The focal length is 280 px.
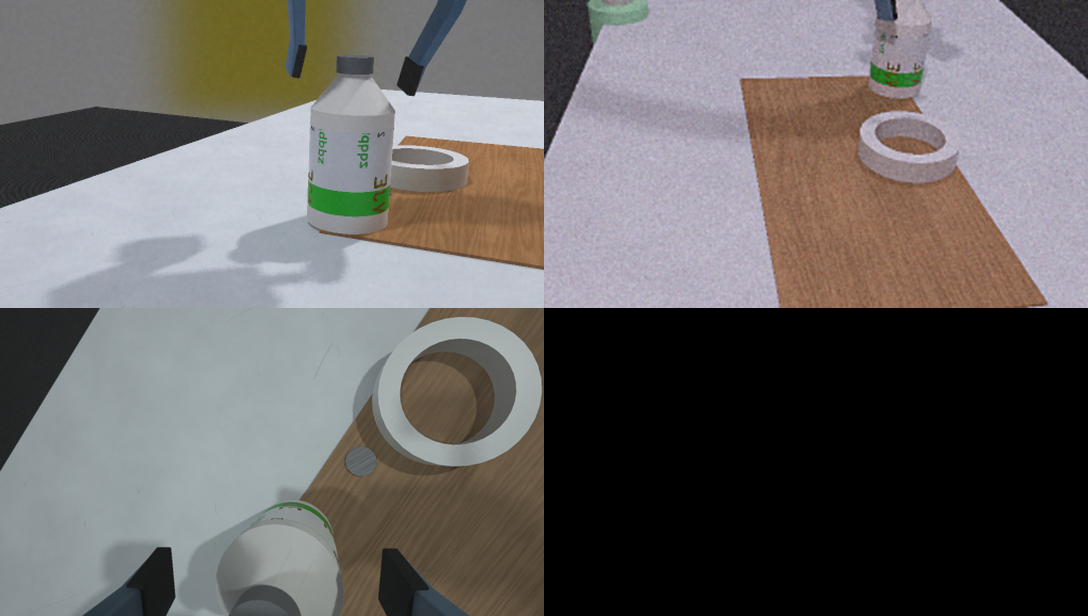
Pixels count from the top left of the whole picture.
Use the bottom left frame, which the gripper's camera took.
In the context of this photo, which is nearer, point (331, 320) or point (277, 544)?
point (277, 544)

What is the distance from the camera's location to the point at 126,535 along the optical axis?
27.2cm

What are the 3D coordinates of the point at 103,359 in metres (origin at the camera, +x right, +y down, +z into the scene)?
(-0.168, -0.101, 0.276)

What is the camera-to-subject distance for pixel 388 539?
22.9cm

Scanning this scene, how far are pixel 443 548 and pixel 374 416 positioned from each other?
0.393 feet

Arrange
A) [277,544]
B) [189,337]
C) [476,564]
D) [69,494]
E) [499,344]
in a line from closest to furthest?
[277,544], [499,344], [476,564], [189,337], [69,494]

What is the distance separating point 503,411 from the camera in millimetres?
202

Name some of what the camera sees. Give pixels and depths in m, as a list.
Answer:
- coin [360, 461]: 0.231 m
- bottle [282, 566]: 0.128 m

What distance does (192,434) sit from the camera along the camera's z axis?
0.26 m

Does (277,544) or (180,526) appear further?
(180,526)

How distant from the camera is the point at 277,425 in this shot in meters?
0.25

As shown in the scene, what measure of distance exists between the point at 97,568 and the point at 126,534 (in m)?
0.05

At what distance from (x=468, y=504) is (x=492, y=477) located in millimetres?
27

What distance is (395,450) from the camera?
22.8cm

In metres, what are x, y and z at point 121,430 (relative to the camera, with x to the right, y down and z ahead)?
(-0.149, -0.031, 0.273)

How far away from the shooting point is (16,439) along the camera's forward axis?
137.0 centimetres

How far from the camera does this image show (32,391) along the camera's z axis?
1.35m

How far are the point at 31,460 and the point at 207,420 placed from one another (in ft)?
0.65
